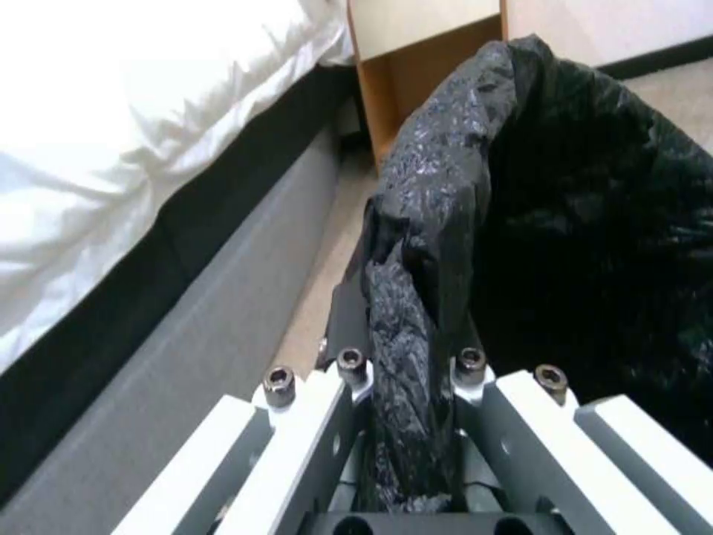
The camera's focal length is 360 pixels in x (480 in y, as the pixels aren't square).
I need the actual distance from the spot at pixel (577, 184) to the spot at pixel (642, 34), not the on-screen one. Measure in inches. No need to be exact.
My estimate is 49 in.
How much is the distance from the spot at pixel (171, 368) to the spot at pixel (692, 263) in inches? No need to be exact.
It's about 22 in.
Of the spot at pixel (461, 379) and the spot at pixel (577, 184), is the latter farther from the camera? (yes/no)
yes
